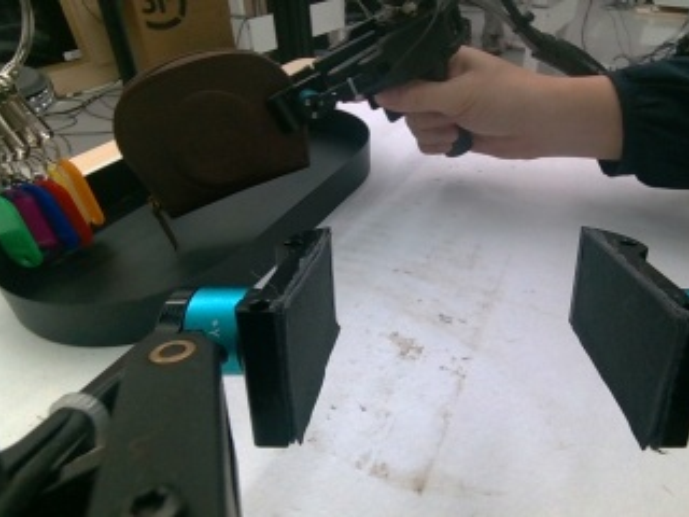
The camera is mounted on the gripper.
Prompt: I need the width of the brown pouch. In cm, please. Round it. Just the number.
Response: 9

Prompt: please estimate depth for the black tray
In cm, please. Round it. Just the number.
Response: 30

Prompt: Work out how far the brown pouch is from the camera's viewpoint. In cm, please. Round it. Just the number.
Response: 28

